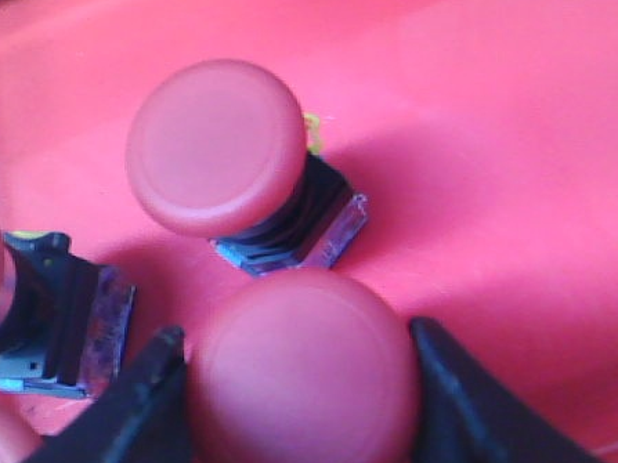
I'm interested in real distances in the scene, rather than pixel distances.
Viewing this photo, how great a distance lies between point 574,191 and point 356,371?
0.409 ft

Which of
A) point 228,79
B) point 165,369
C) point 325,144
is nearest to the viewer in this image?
point 165,369

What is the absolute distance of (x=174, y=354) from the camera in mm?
102

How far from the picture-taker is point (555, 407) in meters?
0.181

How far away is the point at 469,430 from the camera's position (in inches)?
3.21

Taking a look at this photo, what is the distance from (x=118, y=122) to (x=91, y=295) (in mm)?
74

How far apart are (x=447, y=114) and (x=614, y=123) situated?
48 mm

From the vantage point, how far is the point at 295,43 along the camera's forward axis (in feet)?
0.755

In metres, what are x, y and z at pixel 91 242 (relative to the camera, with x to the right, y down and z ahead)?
(-0.070, 0.004, 0.220)

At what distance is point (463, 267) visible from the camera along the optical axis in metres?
0.196

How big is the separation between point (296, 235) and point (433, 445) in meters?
0.078

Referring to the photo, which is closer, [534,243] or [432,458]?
[432,458]

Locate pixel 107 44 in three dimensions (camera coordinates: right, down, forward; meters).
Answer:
(-0.074, -0.068, 0.245)

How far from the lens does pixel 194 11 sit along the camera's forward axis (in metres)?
0.242

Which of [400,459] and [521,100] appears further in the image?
[521,100]

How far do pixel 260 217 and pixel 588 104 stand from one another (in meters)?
0.122

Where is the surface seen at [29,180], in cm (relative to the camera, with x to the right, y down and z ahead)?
(-9.6, -1.8, 23.2)

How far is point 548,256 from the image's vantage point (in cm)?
19.3

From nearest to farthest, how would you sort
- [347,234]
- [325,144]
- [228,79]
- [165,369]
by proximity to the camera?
[165,369], [228,79], [347,234], [325,144]

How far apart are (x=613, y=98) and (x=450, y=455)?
0.500 feet

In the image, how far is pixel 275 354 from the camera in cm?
10.0

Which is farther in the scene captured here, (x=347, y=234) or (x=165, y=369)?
(x=347, y=234)

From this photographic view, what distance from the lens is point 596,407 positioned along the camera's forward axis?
0.179m
